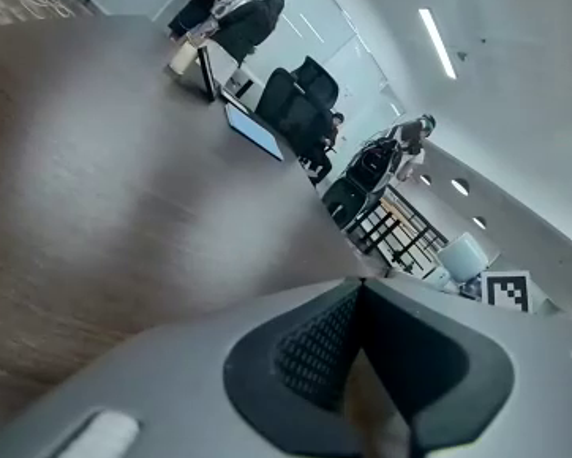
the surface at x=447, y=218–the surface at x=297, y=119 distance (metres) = 5.48
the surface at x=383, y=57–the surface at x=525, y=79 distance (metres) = 2.48
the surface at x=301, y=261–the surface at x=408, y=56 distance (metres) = 4.75
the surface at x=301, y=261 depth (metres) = 0.43
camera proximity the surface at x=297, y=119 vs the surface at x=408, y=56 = surface at x=297, y=119
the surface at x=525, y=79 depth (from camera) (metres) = 1.88
